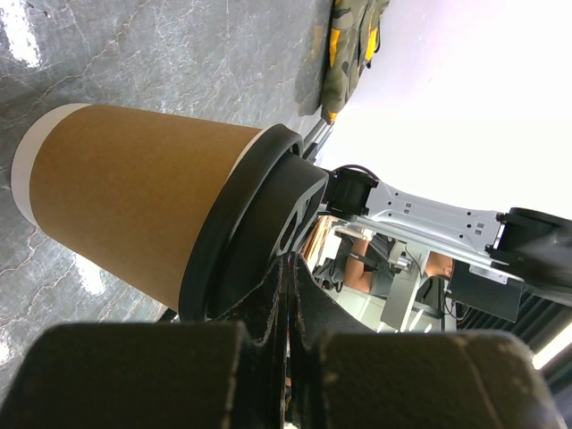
Find the depth of the spot at [180, 58]. I need it in inches. Answer in a sentence. -> The spot at [180, 58] sits about 8.3 inches away.
Find the depth of the spot at [50, 30]. I need it in inches. Answer in a sentence. -> The spot at [50, 30] sits about 5.1 inches away.
Find the depth of the spot at [330, 72]. I need it in inches. Answer in a sentence. -> The spot at [330, 72] sits about 22.5 inches away.
Find the depth of the spot at [295, 225]. I need it in inches. Answer in a sentence. -> The spot at [295, 225] sits about 5.5 inches away.
